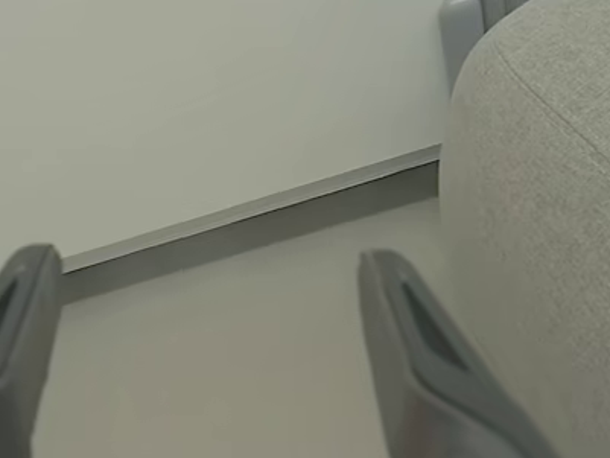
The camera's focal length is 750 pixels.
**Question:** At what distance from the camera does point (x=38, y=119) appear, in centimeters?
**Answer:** Around 75.2 cm

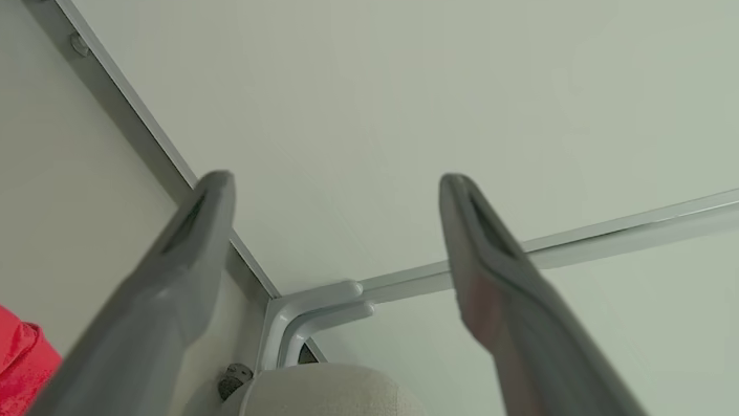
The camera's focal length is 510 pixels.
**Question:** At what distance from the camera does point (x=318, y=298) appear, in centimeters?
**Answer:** Around 100.6 cm

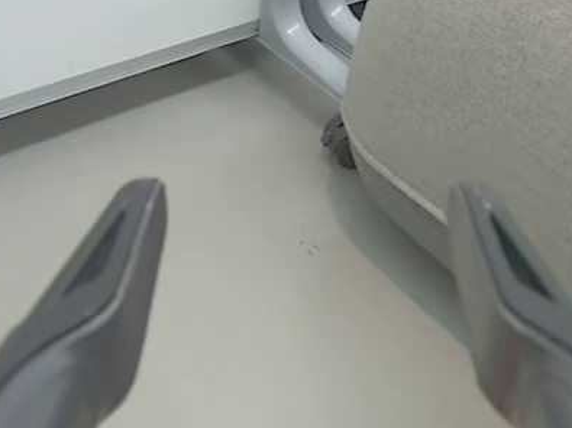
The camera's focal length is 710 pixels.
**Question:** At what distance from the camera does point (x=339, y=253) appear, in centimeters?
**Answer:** Around 68.1 cm

